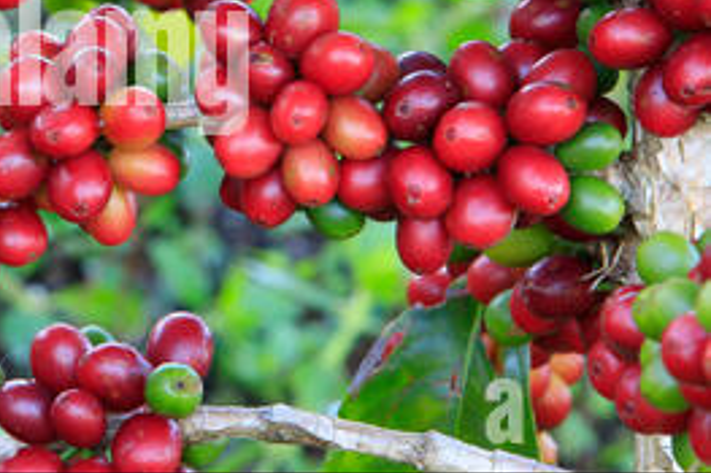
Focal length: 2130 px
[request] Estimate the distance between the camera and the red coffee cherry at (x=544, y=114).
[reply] 41.2 cm
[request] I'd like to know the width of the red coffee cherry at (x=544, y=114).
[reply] 1.6 cm
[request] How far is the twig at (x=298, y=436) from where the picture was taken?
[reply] 41.8 cm
